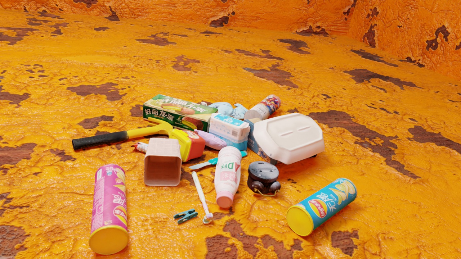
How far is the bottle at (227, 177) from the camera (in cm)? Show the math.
Edge pixels: (230, 146), (224, 207)
True span across the view ≈ 16.2 cm
Span in pixels = √((230 − 224)² + (207 − 146)²) = 61 px
Focal length ≈ 330 px
Distance = focal length × true span ÷ span in pixels = 330 × 16.2 ÷ 61 = 87.6 cm
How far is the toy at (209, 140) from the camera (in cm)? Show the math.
Edge pixels: (194, 129), (226, 146)
True span across the view ≈ 11.2 cm
Span in pixels = √((226 − 194)² + (146 − 129)²) = 36 px
Distance = focal length × true span ÷ span in pixels = 330 × 11.2 ÷ 36 = 102.7 cm
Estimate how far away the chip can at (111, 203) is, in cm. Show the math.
Edge pixels: (115, 164), (106, 254)
True span across the view ≈ 19.2 cm
Span in pixels = √((115 − 106)² + (254 − 164)²) = 90 px
Distance = focal length × true span ÷ span in pixels = 330 × 19.2 ÷ 90 = 70.4 cm
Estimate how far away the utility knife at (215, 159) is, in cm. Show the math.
Edge pixels: (189, 168), (247, 152)
True span across the view ≈ 17.6 cm
Span in pixels = √((247 − 189)² + (168 − 152)²) = 60 px
Distance = focal length × true span ÷ span in pixels = 330 × 17.6 ÷ 60 = 96.8 cm
